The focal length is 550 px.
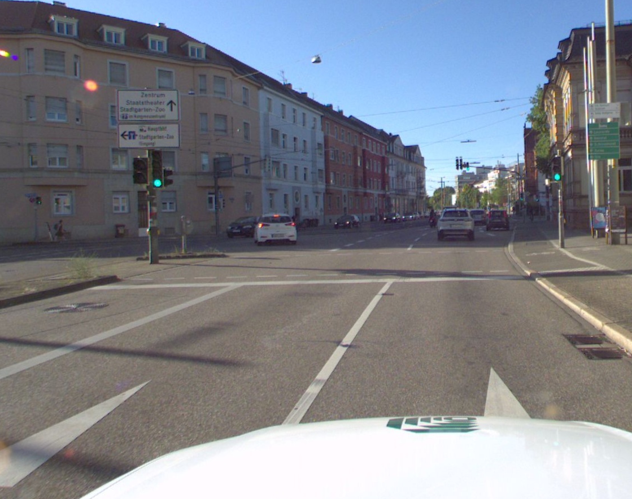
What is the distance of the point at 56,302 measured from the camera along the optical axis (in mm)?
10587

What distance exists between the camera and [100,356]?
6464 mm

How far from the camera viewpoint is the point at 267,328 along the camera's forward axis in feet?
24.4

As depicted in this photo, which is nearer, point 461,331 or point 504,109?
point 461,331

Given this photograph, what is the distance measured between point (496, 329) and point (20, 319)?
684 centimetres

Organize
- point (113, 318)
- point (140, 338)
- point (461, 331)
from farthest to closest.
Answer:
point (113, 318), point (140, 338), point (461, 331)

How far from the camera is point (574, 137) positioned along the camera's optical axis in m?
30.3

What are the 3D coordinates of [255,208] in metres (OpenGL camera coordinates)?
(-5.53, 4.16, -56.81)

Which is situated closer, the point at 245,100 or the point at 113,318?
the point at 113,318

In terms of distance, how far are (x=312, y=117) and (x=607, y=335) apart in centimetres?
6722

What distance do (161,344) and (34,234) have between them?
39.9 meters

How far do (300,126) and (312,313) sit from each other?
6107 centimetres

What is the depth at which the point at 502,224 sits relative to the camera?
3654 cm

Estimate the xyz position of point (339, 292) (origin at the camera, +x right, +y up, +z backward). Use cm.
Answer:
(51, -77, -1036)

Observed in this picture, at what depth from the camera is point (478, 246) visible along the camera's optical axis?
2086cm

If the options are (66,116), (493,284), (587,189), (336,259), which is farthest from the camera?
(66,116)

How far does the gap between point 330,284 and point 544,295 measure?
434cm

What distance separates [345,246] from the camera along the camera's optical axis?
2287cm

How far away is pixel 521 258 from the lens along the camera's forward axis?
1545 centimetres

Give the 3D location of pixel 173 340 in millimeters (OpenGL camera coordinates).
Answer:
(-1586, -1042, -7017)

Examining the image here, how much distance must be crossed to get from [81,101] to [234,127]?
1273 cm

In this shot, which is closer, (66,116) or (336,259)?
(336,259)

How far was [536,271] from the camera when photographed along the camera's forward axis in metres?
11.9
